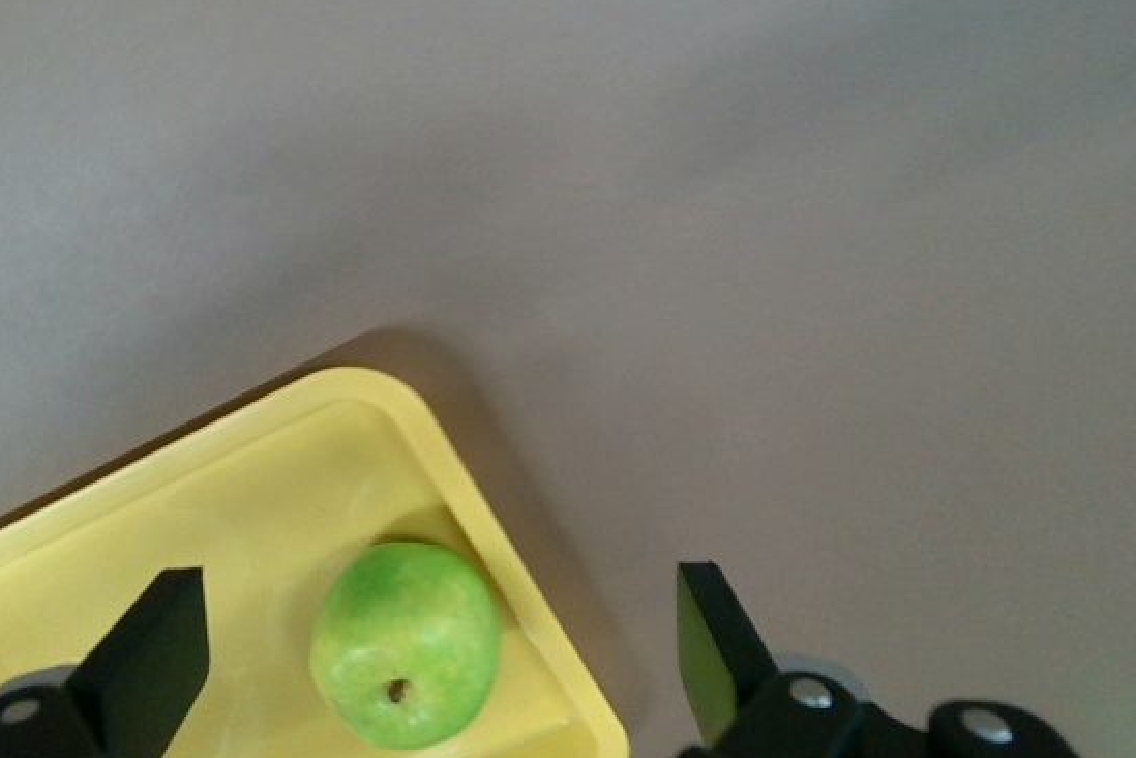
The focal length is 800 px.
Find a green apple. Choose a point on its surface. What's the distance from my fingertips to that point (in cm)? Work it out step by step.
Where the fingertips would meet: pixel (442, 580), depth ≈ 16.4 cm
Green apple: pixel (404, 638), depth ≈ 31.8 cm
Ahead = object depth - fingertip depth = 31.8 - 16.4 = 15.4 cm
Right of the fingertips ≈ -2.5 cm
Down from the fingertips ≈ 8.0 cm
Distance = √(ahead² + right² + down²) = √(15.4² + (-2.5)² + 8.0²) = 17.5 cm
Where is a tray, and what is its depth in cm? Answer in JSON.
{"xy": [336, 462], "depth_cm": 36.5}
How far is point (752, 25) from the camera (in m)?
0.309
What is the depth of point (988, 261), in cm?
33.8
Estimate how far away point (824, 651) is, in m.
0.404
